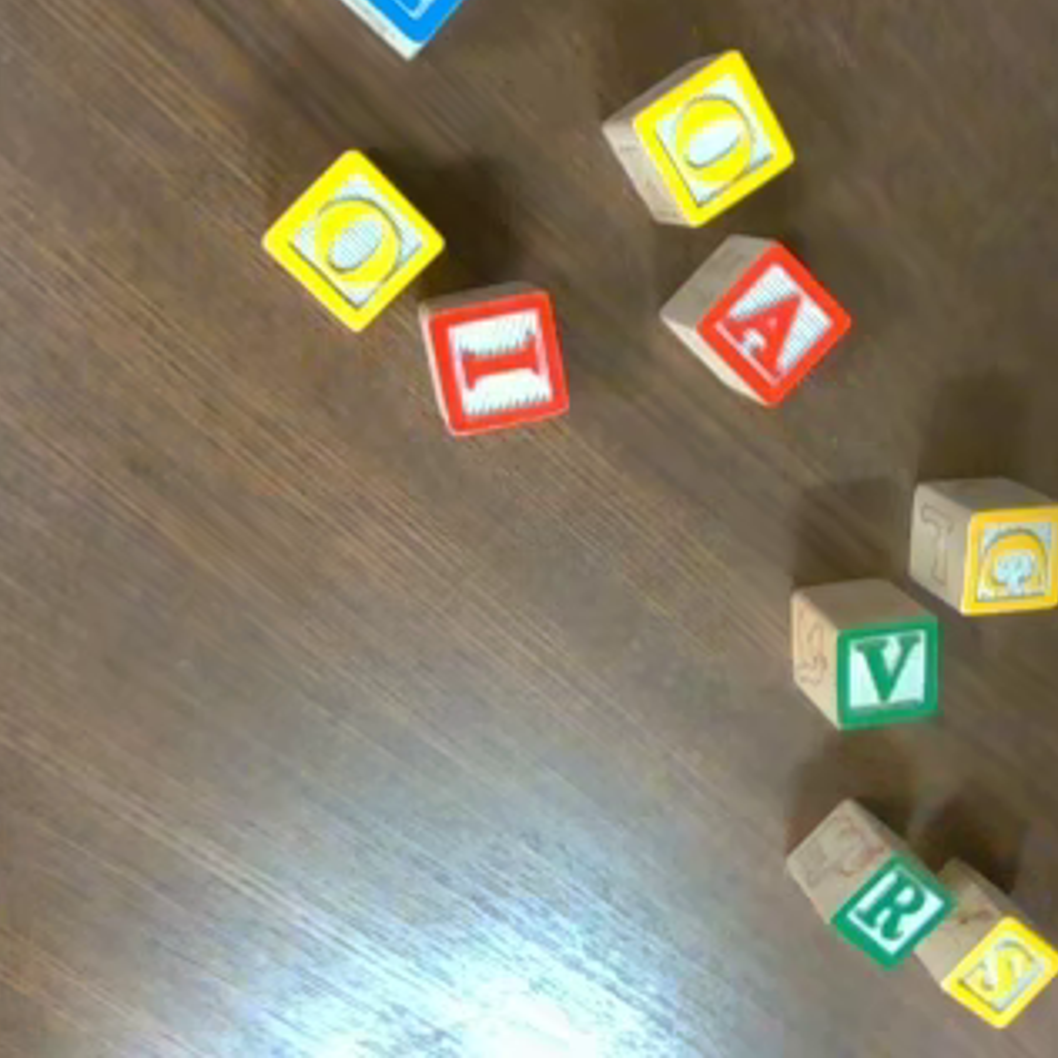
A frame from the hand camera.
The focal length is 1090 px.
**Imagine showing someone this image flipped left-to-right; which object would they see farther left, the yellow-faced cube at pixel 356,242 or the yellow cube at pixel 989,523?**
The yellow cube

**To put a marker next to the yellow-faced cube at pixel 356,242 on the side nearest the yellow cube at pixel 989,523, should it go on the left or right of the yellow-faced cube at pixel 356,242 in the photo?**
Right

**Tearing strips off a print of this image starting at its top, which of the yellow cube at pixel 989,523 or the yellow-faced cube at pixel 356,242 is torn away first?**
The yellow-faced cube

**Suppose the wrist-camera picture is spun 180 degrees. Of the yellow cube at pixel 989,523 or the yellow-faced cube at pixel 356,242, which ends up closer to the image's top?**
The yellow cube

